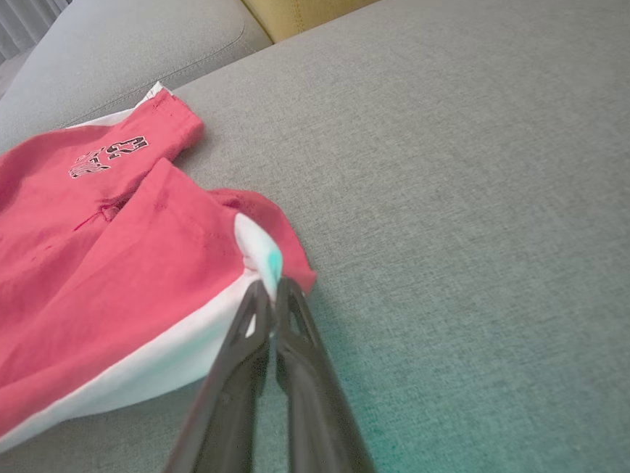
**Question:** I want to know how far the spot at pixel (38,273) is from the camera. Answer in millimeters.
**Answer:** 171

**Question:** depth of the spot at pixel (593,424)
Answer in millimeters.
**Answer:** 118

**Question:** Camera-to-spot at pixel (628,443) range? Answer in millimeters.
**Answer:** 114

